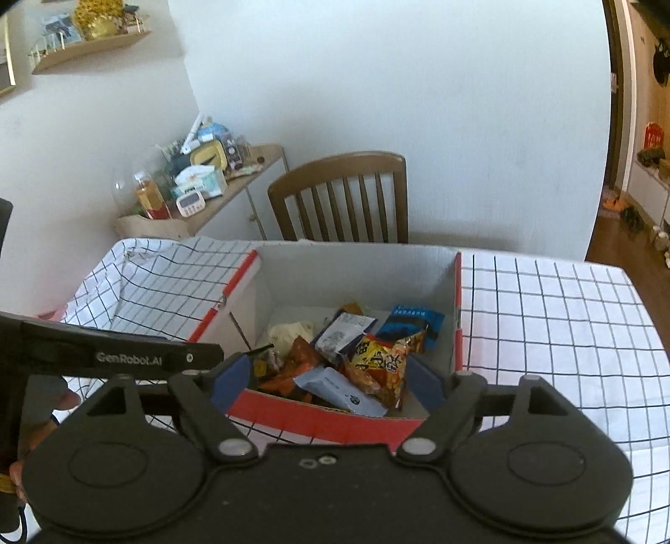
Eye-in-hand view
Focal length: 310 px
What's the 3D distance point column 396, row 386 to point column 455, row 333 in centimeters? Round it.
8 centimetres
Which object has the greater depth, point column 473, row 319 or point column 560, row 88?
Point column 560, row 88
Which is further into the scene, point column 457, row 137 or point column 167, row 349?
Point column 457, row 137
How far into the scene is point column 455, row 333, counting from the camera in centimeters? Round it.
26 centimetres
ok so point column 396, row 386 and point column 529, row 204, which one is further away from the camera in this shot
Point column 529, row 204
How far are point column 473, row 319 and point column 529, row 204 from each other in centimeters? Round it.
89 centimetres
